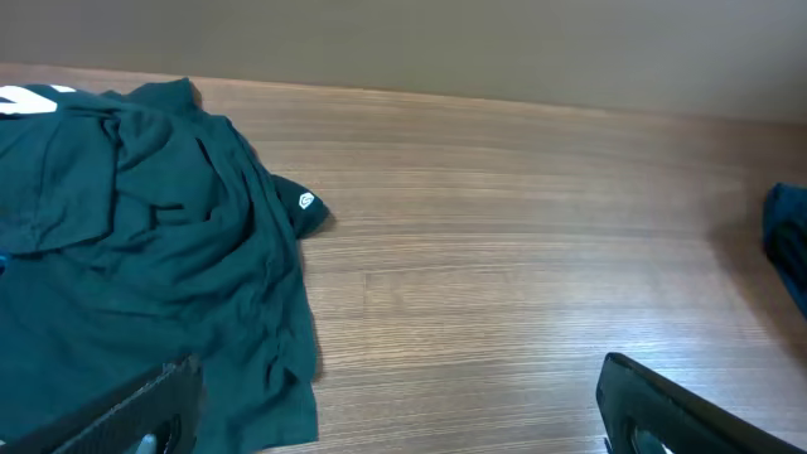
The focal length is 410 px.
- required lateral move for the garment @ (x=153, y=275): left
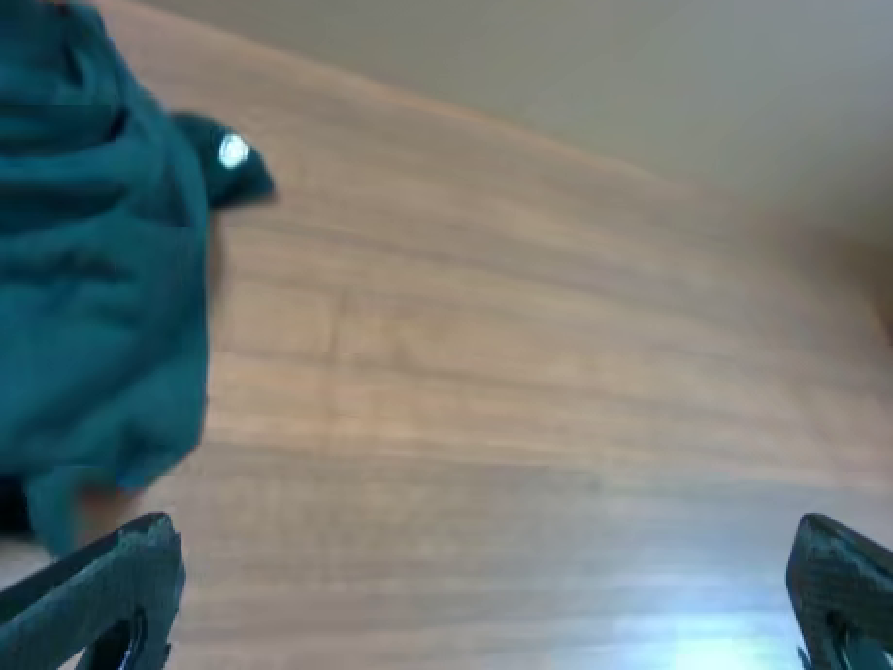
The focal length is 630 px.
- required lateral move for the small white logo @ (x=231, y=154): left
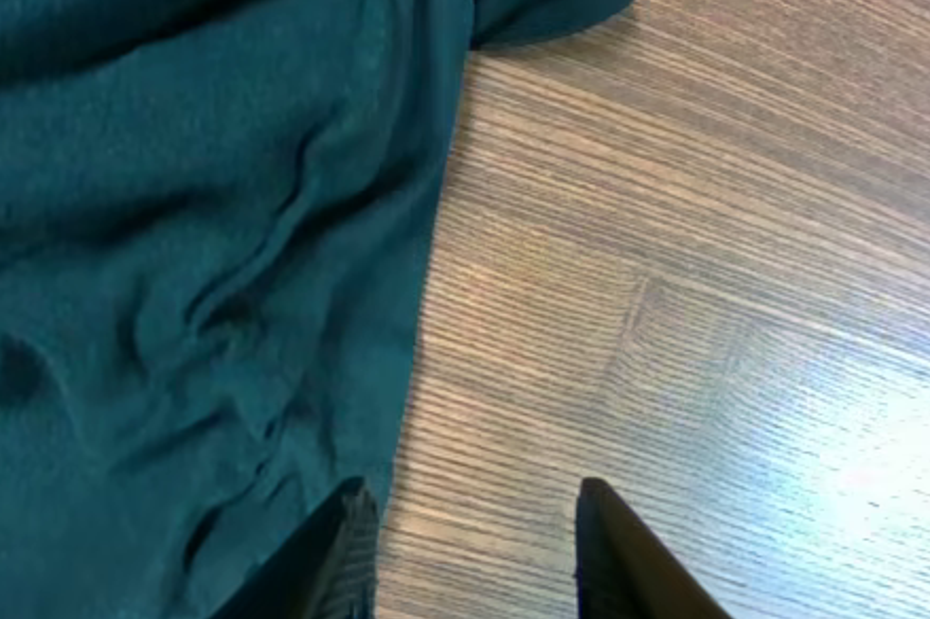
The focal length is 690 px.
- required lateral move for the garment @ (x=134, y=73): left
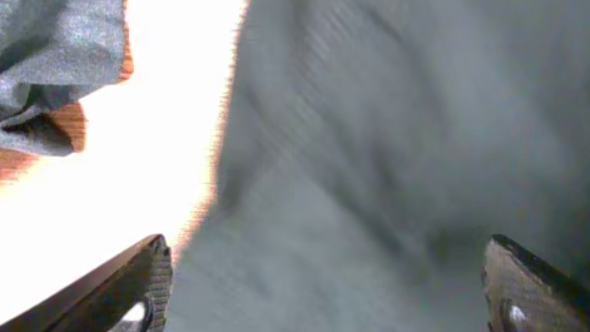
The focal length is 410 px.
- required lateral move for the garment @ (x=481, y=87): right
